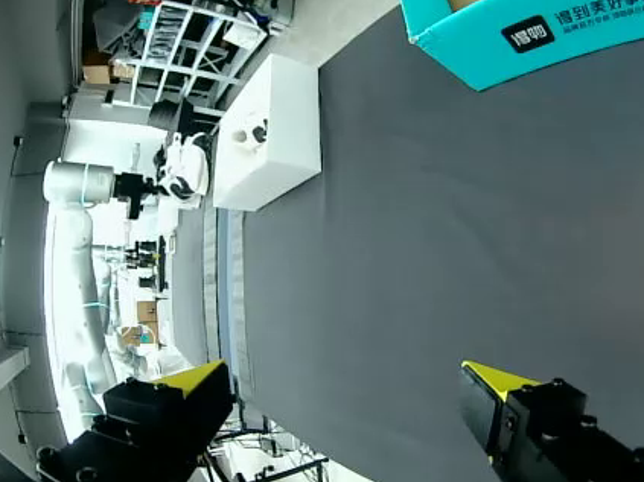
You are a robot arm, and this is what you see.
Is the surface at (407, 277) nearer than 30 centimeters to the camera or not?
No
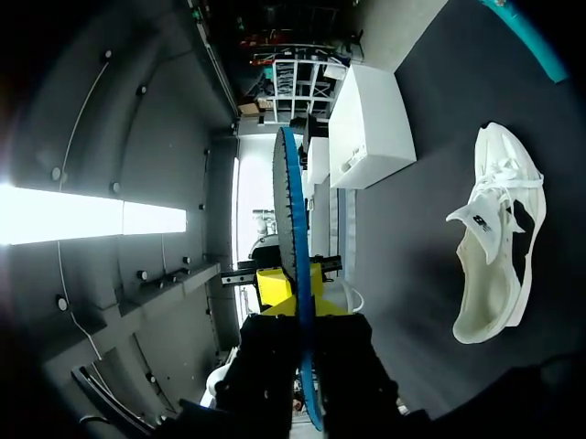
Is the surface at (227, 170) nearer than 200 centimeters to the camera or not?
No
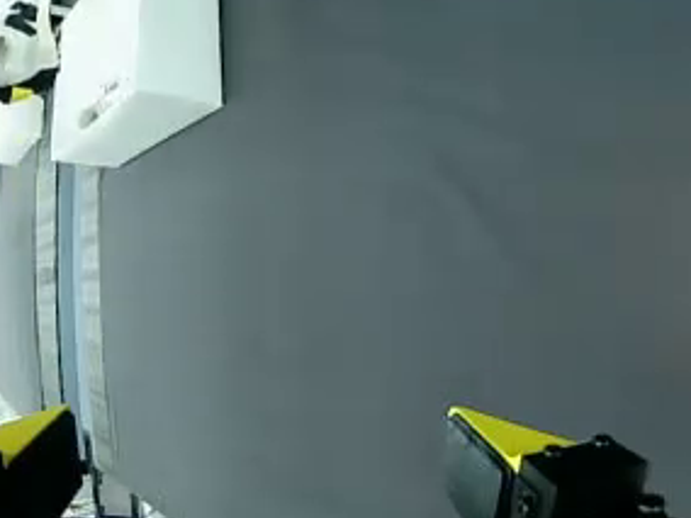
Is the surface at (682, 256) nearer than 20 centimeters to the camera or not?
No
